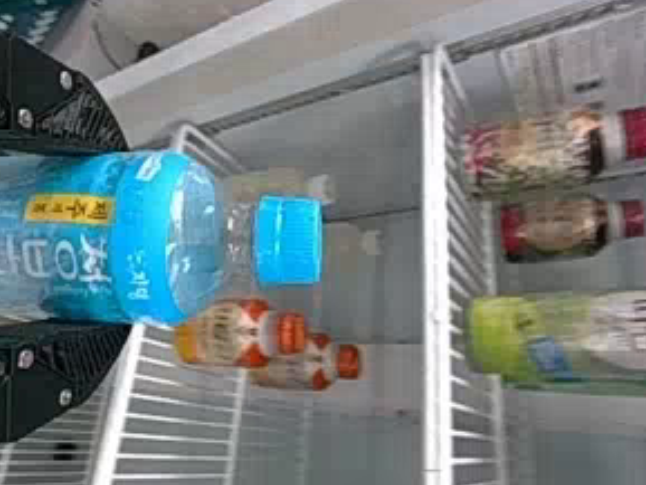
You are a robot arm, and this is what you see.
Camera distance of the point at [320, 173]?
approximately 0.630 meters
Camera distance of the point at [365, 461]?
approximately 0.637 meters
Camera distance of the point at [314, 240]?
approximately 0.168 meters
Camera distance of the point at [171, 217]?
approximately 0.152 meters
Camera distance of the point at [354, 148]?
approximately 0.572 meters
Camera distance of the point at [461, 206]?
approximately 0.408 meters
